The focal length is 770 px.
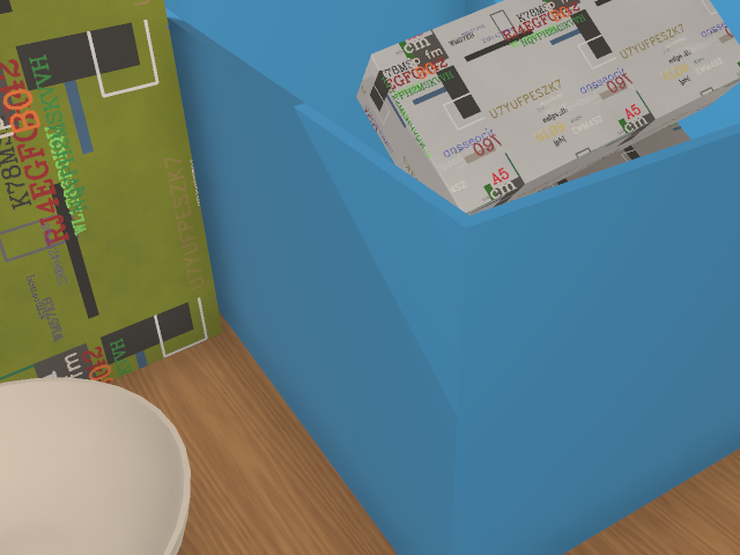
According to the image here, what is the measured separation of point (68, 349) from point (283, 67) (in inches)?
11.04

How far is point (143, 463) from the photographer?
420 millimetres

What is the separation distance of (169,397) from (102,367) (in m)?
0.050

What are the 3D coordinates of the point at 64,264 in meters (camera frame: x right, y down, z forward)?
(-0.184, -0.008, 0.464)

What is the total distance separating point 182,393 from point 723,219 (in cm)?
34.6

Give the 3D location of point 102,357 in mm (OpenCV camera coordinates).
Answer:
(-177, 53, 510)

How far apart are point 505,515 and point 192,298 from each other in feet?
0.905

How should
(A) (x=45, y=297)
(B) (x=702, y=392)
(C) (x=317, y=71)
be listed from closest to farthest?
(B) (x=702, y=392) → (A) (x=45, y=297) → (C) (x=317, y=71)

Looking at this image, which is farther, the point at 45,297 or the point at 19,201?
the point at 45,297

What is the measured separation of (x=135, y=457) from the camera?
42.4cm

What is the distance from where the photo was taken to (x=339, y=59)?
2.116ft

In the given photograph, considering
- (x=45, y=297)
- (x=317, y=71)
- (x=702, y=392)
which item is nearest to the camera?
(x=702, y=392)

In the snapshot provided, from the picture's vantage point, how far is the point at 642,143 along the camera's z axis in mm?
435

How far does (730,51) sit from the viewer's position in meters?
0.393

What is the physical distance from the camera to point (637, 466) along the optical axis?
1.299 ft

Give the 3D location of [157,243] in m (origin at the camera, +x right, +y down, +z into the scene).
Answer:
(-0.137, -0.022, 0.496)

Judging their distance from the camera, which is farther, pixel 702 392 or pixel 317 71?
pixel 317 71

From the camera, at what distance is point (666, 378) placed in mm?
367

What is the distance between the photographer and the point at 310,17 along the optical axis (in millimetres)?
614

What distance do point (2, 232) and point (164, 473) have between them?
0.538 feet

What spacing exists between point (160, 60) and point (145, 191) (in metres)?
0.080

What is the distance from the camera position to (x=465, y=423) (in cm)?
29.8
